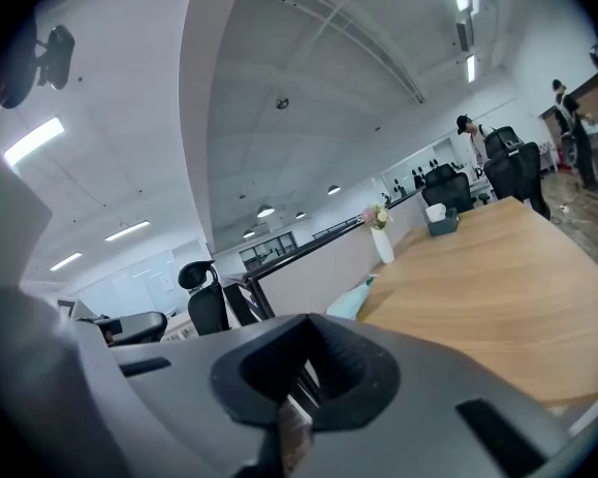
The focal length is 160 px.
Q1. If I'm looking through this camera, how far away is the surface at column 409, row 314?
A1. 0.33 m

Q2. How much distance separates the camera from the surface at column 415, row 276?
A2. 0.48 m

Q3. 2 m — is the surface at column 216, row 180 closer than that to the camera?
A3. no

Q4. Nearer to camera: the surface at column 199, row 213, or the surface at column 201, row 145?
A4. the surface at column 201, row 145

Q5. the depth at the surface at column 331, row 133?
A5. 4.00 m

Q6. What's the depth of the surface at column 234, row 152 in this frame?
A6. 3.29 m

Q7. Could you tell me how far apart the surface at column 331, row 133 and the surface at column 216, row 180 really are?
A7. 3.57 m

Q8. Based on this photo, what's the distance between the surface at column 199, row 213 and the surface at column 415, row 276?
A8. 3.00 m

